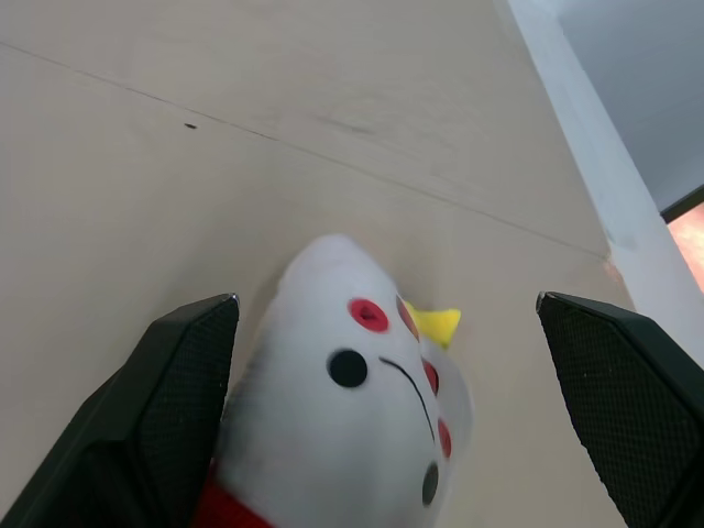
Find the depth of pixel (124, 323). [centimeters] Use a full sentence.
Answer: Pixel (124, 323) appears at a camera distance of 12.9 centimetres.
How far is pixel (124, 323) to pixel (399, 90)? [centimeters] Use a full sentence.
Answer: A string stretched from pixel (124, 323) to pixel (399, 90) would measure 23.1 centimetres.
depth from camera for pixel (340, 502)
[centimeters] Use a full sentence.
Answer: In this image, the depth of pixel (340, 502) is roughly 7.6 centimetres.
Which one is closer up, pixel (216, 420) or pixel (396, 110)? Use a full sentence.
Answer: In this photo, of pixel (216, 420) and pixel (396, 110), the one closer to the camera is pixel (216, 420).
